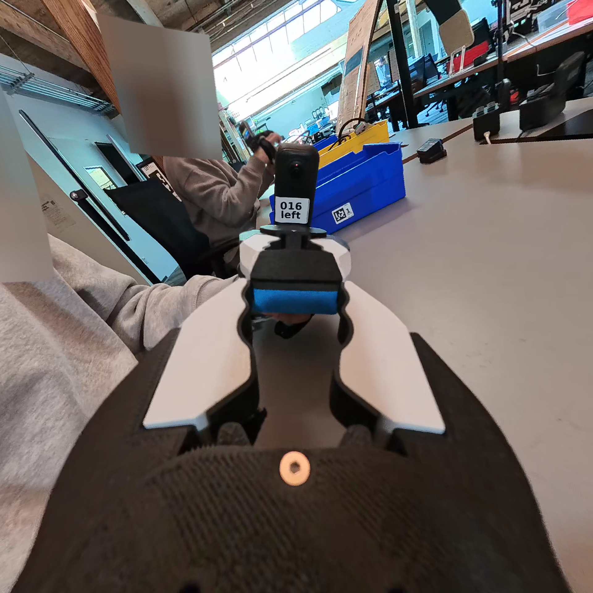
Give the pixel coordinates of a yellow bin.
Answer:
[369,138]

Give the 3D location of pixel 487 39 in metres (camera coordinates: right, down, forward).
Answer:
(2.593, -3.489, 3.372)

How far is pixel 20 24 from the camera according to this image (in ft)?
9.164

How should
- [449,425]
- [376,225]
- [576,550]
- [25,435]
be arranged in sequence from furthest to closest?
[376,225]
[25,435]
[576,550]
[449,425]

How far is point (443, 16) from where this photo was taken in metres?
1.938

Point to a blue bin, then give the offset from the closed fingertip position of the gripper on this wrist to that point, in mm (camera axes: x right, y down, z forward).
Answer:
(362, 189), offset (131, -205, 347)

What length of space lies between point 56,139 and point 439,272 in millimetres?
5182

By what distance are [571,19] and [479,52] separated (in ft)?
4.021

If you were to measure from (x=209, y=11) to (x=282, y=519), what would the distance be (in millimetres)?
6906

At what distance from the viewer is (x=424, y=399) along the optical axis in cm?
6.9

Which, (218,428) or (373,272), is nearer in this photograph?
(218,428)

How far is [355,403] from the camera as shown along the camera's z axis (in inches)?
2.72

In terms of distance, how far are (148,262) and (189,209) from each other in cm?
356.7

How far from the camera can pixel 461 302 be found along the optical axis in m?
0.247

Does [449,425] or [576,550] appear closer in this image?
[449,425]

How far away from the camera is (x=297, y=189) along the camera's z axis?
266 mm

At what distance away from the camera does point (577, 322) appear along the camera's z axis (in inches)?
7.29

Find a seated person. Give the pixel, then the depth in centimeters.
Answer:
(208, 192), 96.6 centimeters

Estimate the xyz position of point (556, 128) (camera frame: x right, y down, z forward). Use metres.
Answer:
(0.474, -0.307, 0.453)

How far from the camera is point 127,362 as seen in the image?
1.031 feet
